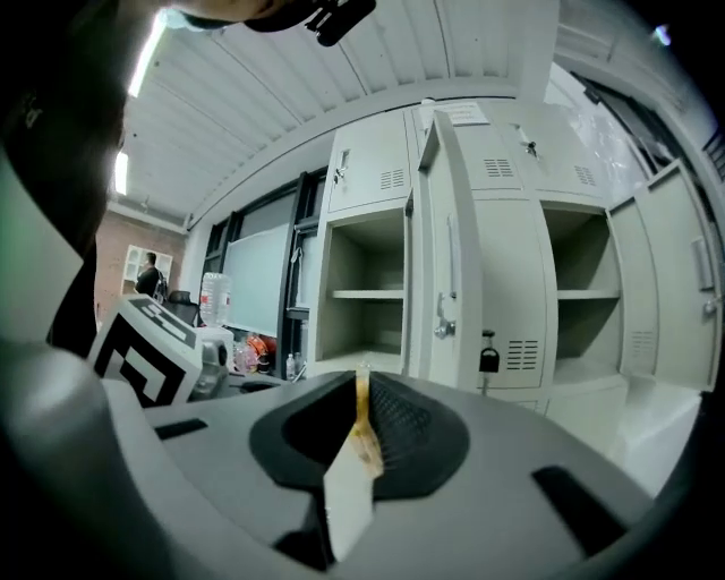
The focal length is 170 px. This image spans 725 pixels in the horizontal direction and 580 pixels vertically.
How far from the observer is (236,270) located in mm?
2134

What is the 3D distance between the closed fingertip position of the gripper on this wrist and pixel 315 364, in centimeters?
39.9

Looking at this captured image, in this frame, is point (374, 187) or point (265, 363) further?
point (265, 363)

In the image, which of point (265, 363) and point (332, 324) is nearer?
point (332, 324)

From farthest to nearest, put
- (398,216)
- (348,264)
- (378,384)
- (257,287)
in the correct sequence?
(257,287), (348,264), (398,216), (378,384)

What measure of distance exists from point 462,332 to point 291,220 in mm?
1798

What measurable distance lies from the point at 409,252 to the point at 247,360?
70.85 inches

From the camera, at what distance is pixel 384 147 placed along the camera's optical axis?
0.462 m

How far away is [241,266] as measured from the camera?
2.065 meters

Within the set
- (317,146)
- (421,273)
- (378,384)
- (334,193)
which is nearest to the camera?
(378,384)

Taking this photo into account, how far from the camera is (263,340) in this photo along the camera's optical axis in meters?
1.666

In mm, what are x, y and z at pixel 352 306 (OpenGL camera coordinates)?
(-37, -79, -694)

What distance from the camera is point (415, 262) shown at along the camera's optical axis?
357 millimetres

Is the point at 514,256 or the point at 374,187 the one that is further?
the point at 374,187

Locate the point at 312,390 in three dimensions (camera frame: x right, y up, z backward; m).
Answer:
(-0.024, -0.051, -0.075)

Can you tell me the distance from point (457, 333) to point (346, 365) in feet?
1.288

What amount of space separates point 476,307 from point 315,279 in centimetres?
43.3

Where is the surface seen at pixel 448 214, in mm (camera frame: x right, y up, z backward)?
(101, 85, -180)

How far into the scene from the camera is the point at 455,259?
14.4cm

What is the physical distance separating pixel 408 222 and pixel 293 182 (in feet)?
6.607

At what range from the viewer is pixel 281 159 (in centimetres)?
149.9

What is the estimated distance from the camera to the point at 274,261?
1749 millimetres

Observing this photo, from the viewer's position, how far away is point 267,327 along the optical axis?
65.41 inches

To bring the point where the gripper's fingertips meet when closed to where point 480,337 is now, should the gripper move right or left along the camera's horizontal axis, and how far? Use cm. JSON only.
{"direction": "right", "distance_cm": 10.3}

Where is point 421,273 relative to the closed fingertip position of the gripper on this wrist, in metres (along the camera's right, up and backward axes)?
(0.096, 0.073, -0.138)

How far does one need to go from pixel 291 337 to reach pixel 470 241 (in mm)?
1654

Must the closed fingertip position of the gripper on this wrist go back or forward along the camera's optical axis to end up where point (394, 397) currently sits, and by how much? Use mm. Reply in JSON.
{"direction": "back", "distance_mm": 28}
